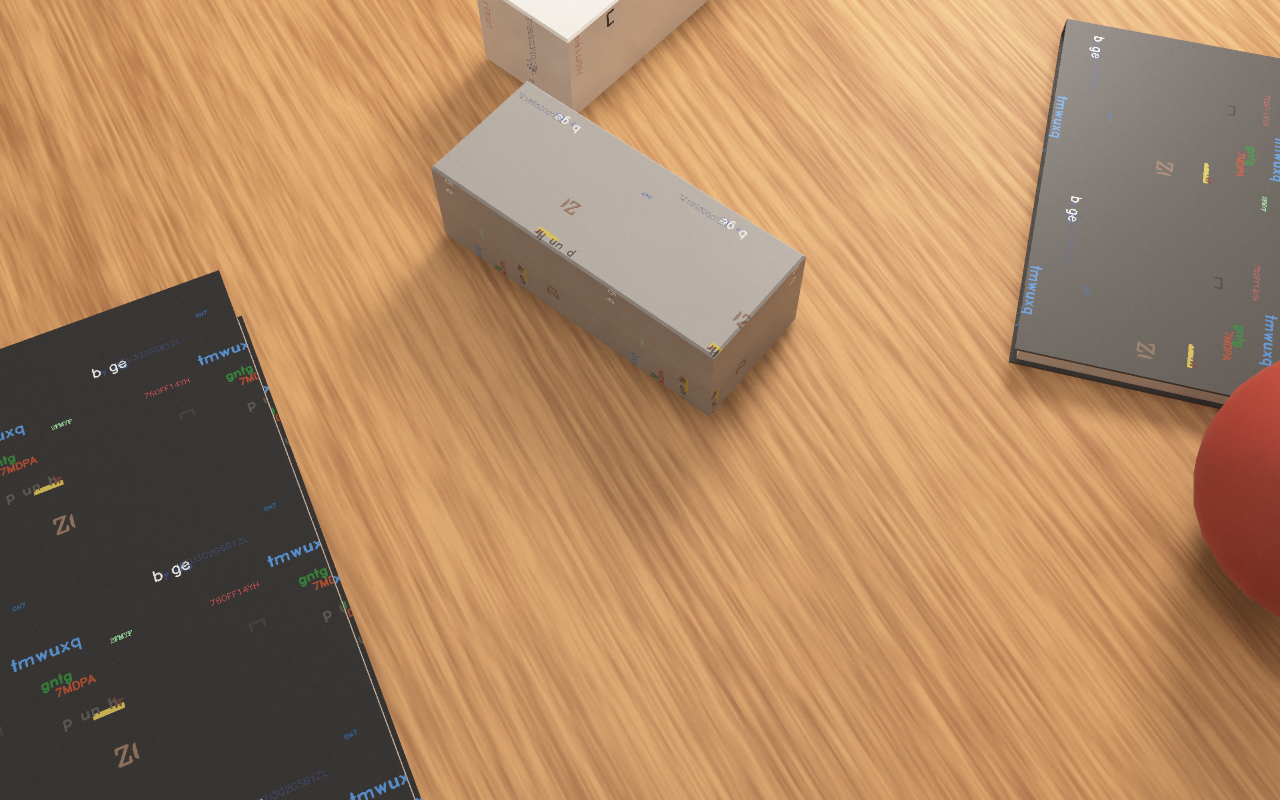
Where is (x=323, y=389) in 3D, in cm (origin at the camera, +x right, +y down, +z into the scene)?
(-10.3, -0.3, 43.5)

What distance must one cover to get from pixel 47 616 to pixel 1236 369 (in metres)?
0.364

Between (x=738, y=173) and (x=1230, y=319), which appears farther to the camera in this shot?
(x=738, y=173)

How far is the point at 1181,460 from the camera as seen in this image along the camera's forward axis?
16.55 inches

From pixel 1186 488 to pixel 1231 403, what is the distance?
0.048m

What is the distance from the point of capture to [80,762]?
1.148ft

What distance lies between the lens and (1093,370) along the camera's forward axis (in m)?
0.432

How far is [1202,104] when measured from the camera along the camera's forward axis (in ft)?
1.567

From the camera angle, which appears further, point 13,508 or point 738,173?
point 738,173

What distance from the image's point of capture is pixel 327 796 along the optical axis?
34.5 cm

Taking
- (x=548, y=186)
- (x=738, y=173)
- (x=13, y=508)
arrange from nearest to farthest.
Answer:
(x=13, y=508), (x=548, y=186), (x=738, y=173)

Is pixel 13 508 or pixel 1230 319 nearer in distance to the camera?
pixel 13 508

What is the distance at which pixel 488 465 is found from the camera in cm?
42.1

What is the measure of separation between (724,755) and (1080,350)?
0.568 feet

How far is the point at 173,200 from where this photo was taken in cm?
47.2

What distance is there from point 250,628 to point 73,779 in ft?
0.188

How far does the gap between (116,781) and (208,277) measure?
15.7 centimetres

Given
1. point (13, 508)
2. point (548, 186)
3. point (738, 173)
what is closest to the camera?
point (13, 508)

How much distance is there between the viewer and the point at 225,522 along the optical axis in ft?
1.254

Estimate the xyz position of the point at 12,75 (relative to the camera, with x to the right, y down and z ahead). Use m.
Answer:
(-0.235, -0.121, 0.501)

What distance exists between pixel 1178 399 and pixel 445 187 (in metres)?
0.246

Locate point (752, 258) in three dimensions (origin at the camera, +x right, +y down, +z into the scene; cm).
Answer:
(3.5, -4.4, 41.3)

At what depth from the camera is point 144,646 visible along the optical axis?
36.5cm
